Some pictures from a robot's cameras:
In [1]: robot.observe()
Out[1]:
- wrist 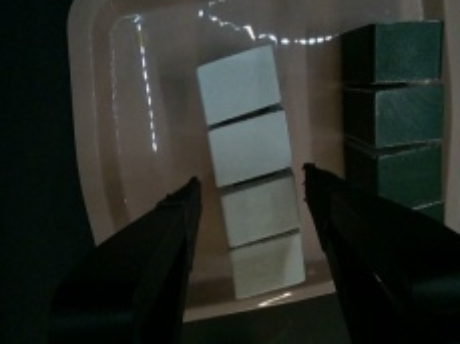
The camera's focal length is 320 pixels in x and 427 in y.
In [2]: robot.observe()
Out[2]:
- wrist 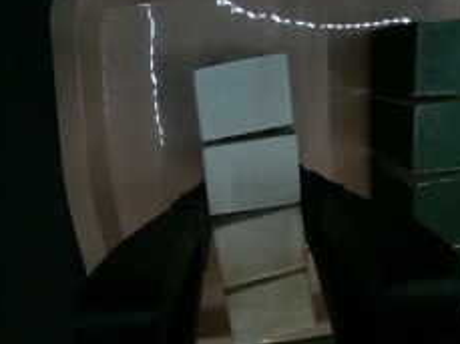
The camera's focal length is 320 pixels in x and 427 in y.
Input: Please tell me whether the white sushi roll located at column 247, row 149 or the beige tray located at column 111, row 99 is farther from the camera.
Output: The beige tray
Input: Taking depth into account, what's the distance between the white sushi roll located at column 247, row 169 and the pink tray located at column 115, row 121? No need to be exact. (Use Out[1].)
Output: 80 millimetres
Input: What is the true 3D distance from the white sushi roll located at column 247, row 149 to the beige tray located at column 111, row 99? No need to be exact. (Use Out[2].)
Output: 75 millimetres
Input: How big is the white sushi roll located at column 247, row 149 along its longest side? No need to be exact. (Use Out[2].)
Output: 34 millimetres
